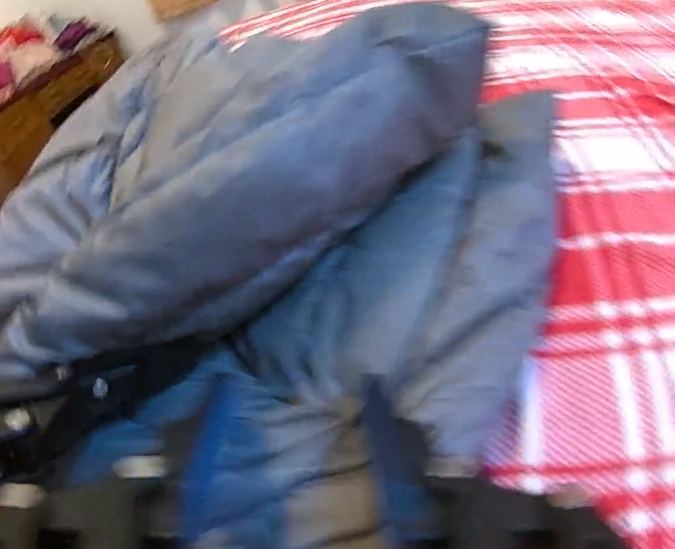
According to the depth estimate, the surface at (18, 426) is 8.5cm from the camera.
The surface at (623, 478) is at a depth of 10.2cm.
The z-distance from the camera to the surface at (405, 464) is 7.8cm.
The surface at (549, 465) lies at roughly 11.4cm from the camera.
